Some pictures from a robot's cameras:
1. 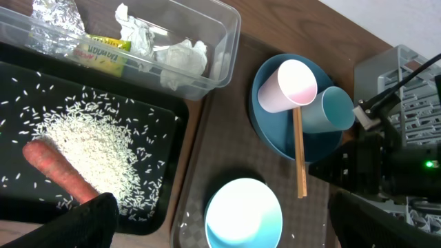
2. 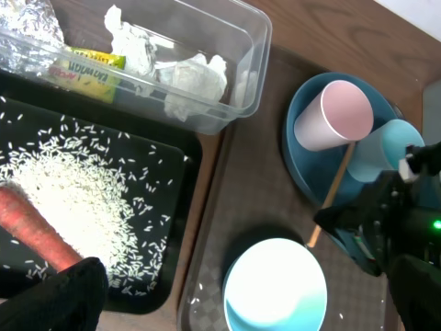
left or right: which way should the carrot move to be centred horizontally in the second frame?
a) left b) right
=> b)
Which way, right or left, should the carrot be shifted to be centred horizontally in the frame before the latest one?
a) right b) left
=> a)
